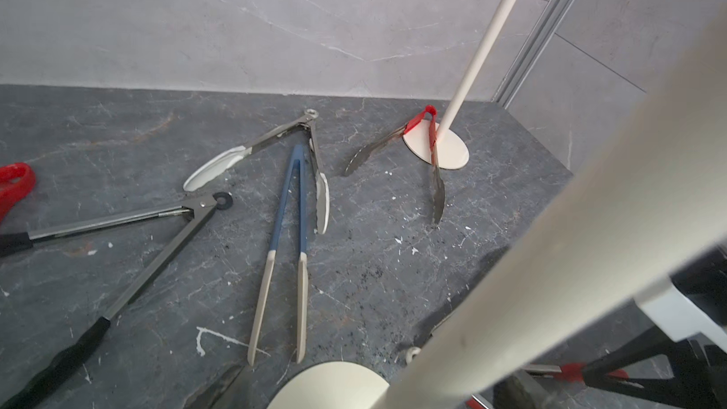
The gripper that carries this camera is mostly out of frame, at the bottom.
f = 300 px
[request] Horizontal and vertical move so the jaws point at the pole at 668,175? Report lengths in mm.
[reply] Right: 37 millimetres; up: 75 millimetres
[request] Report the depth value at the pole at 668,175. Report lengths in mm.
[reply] Around 38 millimetres
